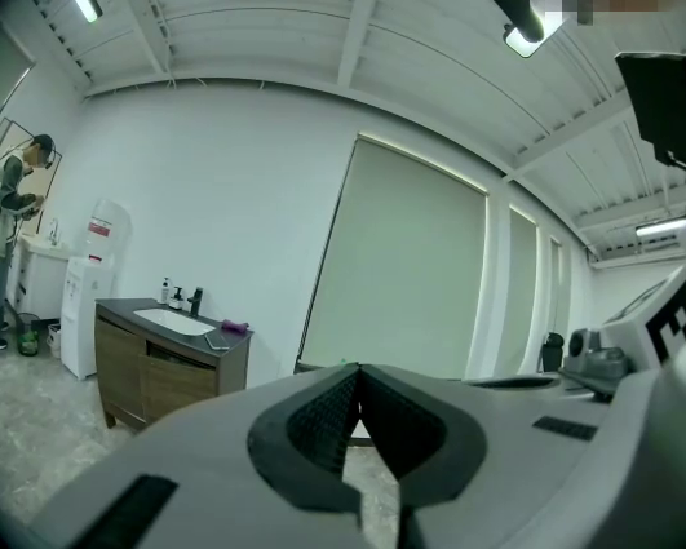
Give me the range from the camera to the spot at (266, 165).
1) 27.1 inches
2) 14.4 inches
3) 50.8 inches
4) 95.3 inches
3
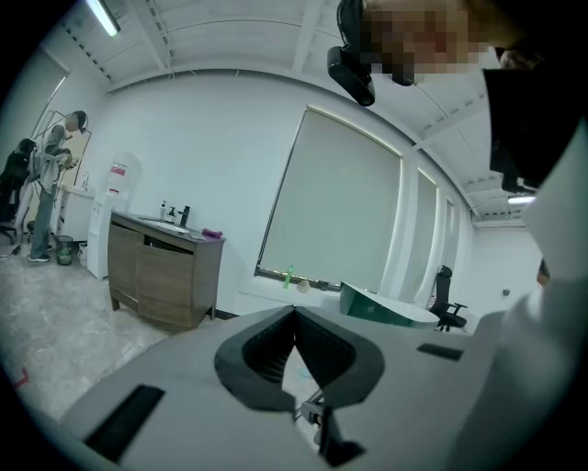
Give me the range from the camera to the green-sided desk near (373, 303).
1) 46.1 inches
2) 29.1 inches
2
